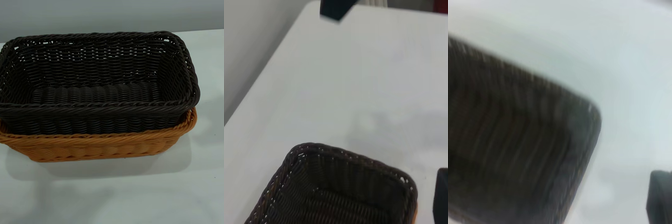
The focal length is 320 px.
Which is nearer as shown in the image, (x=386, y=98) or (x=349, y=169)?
(x=349, y=169)

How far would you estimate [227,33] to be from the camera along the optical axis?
81.6 cm

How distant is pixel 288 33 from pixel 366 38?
0.224 m

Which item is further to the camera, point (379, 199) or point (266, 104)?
point (266, 104)

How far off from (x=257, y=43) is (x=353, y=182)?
1.844 ft

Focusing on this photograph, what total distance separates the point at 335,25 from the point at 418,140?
430 millimetres

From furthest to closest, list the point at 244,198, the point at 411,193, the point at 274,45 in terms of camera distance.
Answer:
1. the point at 274,45
2. the point at 244,198
3. the point at 411,193

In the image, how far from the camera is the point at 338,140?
673 mm

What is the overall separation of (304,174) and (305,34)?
0.471 metres

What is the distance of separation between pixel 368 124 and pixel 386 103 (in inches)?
2.73

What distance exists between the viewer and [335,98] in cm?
74.6

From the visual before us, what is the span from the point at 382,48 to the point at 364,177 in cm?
41.6

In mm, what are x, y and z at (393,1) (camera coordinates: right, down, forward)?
(255, -489, 1440)

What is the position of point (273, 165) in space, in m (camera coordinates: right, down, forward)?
(-0.128, 0.111, 0.656)

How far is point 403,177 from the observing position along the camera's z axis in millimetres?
467

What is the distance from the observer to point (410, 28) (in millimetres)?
853

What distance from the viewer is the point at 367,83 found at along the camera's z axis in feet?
2.499

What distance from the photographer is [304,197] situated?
57.1 centimetres

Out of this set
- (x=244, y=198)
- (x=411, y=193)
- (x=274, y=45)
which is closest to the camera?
(x=411, y=193)

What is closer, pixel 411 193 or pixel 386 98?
pixel 411 193

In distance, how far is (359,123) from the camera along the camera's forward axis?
2.274 ft

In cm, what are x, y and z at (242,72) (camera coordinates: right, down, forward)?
(-25.8, -11.1, 90.3)

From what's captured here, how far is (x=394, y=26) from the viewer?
0.868 meters
